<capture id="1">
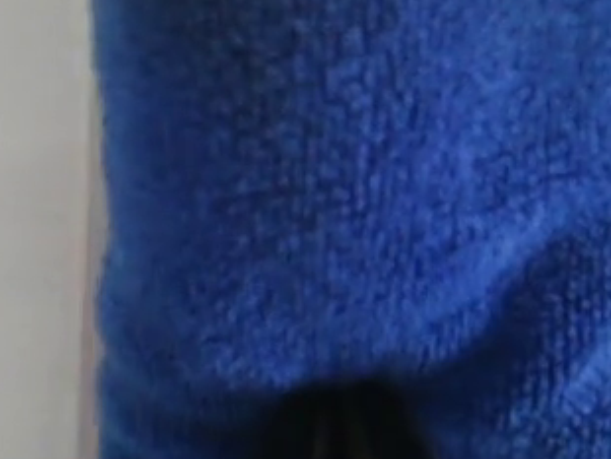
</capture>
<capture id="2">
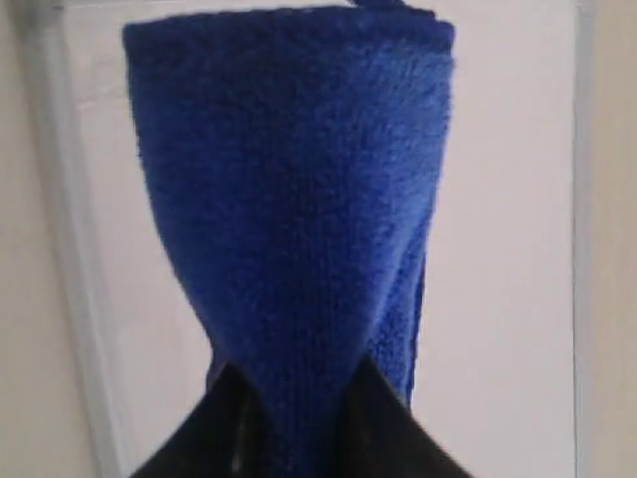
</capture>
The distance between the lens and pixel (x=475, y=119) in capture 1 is 10.0 centimeters.
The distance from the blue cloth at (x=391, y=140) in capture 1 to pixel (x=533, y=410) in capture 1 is 3.9 centimeters.
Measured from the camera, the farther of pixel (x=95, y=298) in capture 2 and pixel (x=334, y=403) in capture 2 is pixel (x=95, y=298) in capture 2.
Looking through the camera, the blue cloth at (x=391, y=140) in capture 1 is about 9.6 centimeters away.
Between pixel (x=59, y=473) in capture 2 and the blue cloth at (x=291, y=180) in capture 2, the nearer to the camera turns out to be the blue cloth at (x=291, y=180) in capture 2.
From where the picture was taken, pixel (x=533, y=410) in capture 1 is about 11.3 centimeters away.
